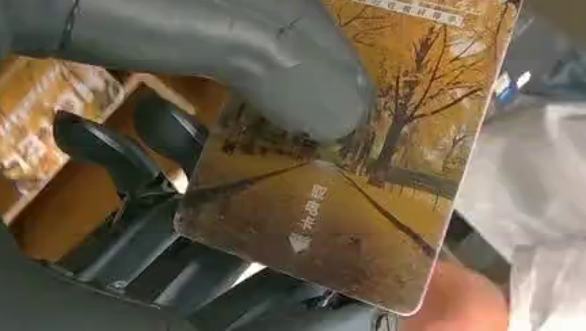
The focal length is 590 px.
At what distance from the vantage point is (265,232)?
13.2cm

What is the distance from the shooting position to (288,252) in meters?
0.13

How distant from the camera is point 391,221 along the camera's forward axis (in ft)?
0.41

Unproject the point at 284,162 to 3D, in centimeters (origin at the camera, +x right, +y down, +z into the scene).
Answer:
(-0.2, -0.1, 13.2)

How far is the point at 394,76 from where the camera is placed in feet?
0.42

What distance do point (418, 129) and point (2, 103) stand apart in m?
0.14

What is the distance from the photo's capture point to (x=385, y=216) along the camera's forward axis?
0.12 meters

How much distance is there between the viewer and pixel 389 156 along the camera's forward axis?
12.6 cm

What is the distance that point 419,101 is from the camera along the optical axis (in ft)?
0.41

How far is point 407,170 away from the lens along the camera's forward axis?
0.12 metres

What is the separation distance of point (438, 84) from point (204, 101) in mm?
136

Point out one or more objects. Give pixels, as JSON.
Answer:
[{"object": "card", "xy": [365, 122]}]

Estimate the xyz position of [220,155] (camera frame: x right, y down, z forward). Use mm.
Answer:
(-16, -2, 137)
